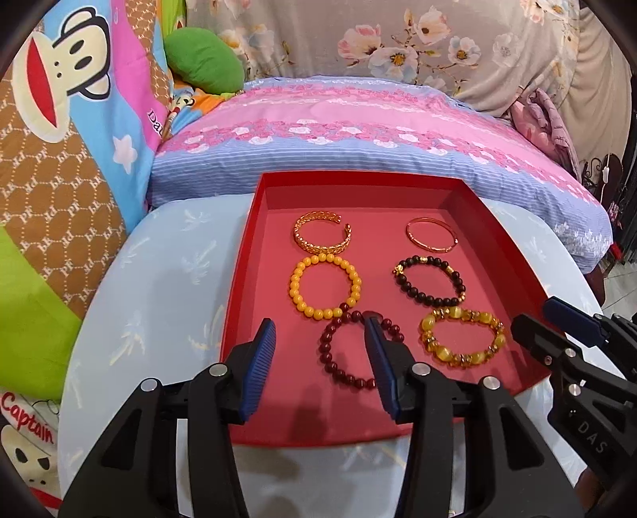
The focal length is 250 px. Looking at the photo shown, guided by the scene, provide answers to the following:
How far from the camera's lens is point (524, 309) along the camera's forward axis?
15.9 centimetres

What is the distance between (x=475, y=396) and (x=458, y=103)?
1.22 metres

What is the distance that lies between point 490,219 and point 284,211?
8.95 inches

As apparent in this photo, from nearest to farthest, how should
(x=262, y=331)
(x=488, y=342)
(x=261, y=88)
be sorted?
(x=262, y=331), (x=488, y=342), (x=261, y=88)

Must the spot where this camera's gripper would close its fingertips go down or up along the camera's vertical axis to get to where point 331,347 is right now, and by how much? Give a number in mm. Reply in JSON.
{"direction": "down", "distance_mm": 29}

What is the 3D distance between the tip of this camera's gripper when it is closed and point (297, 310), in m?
0.06

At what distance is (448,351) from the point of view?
15.6 centimetres

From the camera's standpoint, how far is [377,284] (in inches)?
8.16

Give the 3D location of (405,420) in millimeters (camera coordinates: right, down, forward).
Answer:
(28, 52, 63)

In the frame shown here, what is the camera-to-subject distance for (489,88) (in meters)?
0.71

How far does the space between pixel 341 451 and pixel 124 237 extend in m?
0.34

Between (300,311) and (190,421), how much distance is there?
0.14 metres

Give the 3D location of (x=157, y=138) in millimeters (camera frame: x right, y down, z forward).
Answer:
(-286, -212, 326)

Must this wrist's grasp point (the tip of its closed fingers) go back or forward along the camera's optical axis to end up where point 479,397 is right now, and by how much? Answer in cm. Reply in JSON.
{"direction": "back", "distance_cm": 7.3}

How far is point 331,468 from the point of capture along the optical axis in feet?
0.36

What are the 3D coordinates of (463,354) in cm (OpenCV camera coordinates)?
(11.1, 7.3, 15.4)

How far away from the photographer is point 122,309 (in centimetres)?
17.8

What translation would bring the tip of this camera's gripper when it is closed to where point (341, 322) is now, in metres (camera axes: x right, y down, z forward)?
(0.018, 0.013, 0.050)

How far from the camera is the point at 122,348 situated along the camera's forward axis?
15.1cm

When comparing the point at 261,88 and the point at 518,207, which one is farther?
the point at 261,88

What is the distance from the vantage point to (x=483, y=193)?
34.2cm

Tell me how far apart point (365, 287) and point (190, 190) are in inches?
11.86

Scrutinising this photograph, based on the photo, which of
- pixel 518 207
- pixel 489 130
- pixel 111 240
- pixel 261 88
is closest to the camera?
pixel 111 240

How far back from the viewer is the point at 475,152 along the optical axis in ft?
1.26

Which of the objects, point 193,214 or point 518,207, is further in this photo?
point 518,207

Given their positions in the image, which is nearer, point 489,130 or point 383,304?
point 383,304

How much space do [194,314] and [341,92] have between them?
2.505ft
